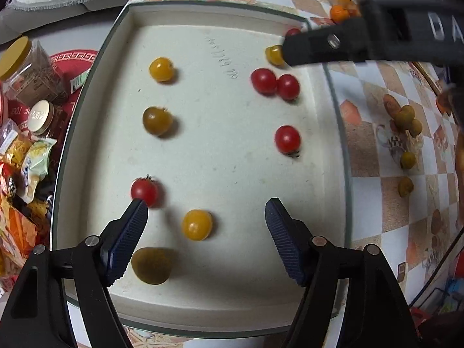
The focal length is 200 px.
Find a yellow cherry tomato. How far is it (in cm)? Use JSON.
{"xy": [196, 226], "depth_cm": 12.0}
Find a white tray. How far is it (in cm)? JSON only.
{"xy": [229, 284], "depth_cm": 12.3}
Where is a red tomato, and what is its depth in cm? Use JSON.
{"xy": [263, 78], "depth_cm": 15.7}
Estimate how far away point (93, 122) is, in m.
0.153
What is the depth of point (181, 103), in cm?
16.7
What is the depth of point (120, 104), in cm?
16.7
